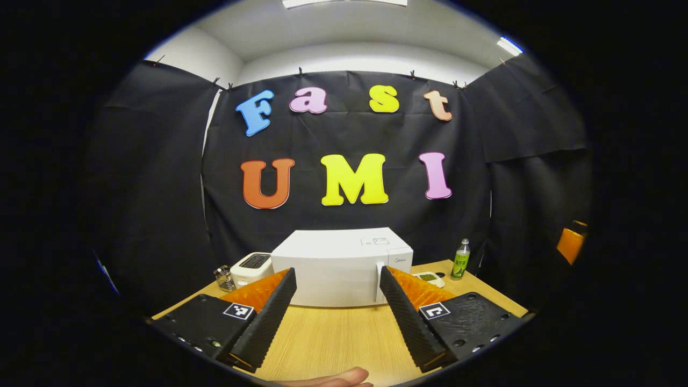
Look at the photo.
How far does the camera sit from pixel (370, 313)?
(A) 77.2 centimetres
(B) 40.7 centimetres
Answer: B
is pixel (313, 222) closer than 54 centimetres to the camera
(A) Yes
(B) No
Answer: B
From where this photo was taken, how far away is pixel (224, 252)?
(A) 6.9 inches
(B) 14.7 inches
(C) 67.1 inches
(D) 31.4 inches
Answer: D
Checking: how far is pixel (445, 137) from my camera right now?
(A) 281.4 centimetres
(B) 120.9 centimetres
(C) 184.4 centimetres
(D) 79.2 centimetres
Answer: D
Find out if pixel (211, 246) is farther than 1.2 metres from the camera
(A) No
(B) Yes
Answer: A
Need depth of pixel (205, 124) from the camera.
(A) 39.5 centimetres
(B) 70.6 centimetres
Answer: B
